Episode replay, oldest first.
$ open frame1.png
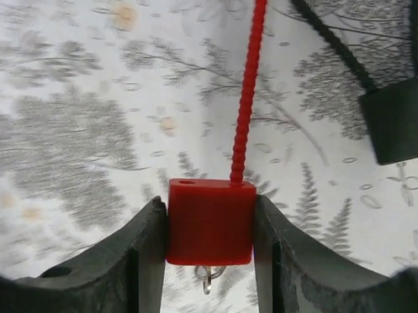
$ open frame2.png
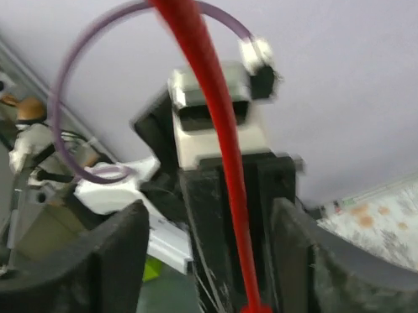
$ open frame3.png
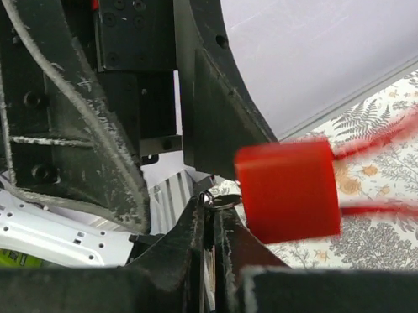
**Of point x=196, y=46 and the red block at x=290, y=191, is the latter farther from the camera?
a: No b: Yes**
a

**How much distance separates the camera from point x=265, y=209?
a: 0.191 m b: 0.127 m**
b

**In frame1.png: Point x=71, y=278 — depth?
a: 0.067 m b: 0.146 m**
a

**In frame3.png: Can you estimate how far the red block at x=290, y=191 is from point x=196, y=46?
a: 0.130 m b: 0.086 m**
b

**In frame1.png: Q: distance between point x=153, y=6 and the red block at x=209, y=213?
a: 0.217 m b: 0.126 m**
b

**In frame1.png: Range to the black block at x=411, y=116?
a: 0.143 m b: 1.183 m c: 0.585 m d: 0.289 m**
a

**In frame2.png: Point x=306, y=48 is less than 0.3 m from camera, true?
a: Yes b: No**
b

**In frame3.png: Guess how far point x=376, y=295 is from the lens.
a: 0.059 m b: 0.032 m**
b

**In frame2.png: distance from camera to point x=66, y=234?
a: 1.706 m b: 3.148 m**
b

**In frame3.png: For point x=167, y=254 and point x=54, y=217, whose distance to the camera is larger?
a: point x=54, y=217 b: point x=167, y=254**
a

